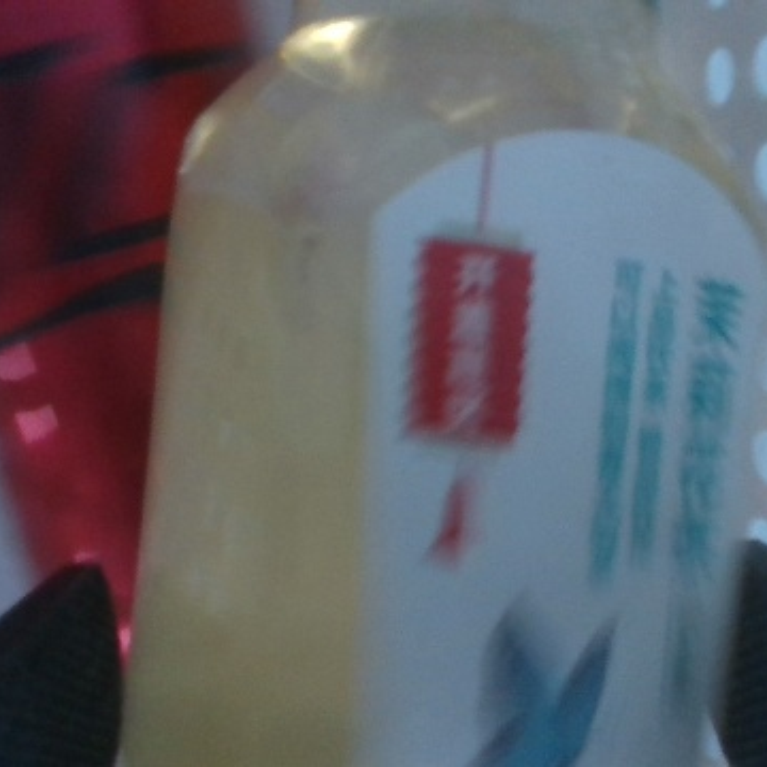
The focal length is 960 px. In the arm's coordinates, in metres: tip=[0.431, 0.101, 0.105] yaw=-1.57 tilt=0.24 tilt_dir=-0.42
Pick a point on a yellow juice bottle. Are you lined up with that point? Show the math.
Yellow juice bottle: at (431, 427)
Going straight down, the gripper lands at: (420, 632)
Offset right in the picture ≈ -0.002 m
Offset up in the picture ≈ 0.031 m
Picture right, in the arm's axes = (cos(yaw), sin(yaw)) = (cos(-1.57), sin(-1.57)) = (0.001, -1.000)
Picture up, in the arm's axes = (-sin(yaw), cos(yaw)) = (1.000, 0.001)
Move = offset right × picture right + offset up × picture up = -0.002 × (0.001, -1.000) + 0.031 × (1.000, 0.001) = (0.031, 0.002) m
Target = tip + move = (0.431, 0.101) + (0.031, 0.002) = (0.462, 0.103) m
Length of the move = √(0.031² + 0.002²) = 0.031 m
Lined up (within 0.02 m)? 0.031 ≥ 0.02, so no
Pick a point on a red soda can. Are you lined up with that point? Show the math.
Red soda can: at (47, 235)
Going straight down, the gripper lands at: (420, 632)
Offset right in the picture ≈ -0.058 m
Offset up in the picture ≈ 0.051 m
Picture right, in the arm's axes = (cos(yaw), sin(yaw)) = (cos(-1.57), sin(-1.57)) = (0.001, -1.000)
Picture up, in the arm's axes = (-sin(yaw), cos(yaw)) = (1.000, 0.001)
Move = offset right × picture right + offset up × picture up = -0.058 × (0.001, -1.000) + 0.051 × (1.000, 0.001) = (0.051, 0.058) m
Target = tip + move = (0.431, 0.101) + (0.051, 0.058) = (0.482, 0.159) m
Length of the move = √(0.051² + 0.058²) = 0.077 m
Lined up (within 0.02 m)? 0.077 ≥ 0.02, so no
